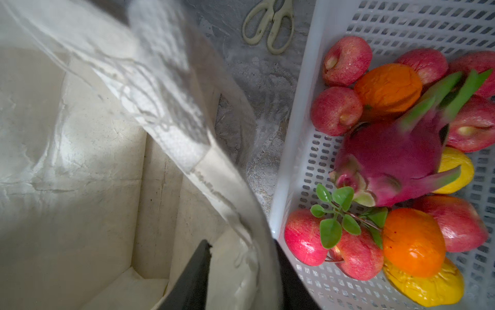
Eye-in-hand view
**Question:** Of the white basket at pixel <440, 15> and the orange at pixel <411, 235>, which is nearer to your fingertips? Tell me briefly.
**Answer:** The orange is the nearer one.

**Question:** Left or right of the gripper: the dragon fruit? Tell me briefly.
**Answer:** The answer is right.

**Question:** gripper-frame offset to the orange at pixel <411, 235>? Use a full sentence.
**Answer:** It's 17.1 centimetres to the right, 5.8 centimetres down and 5.3 centimetres forward.

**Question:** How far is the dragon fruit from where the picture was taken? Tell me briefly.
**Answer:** 17.5 centimetres or so.

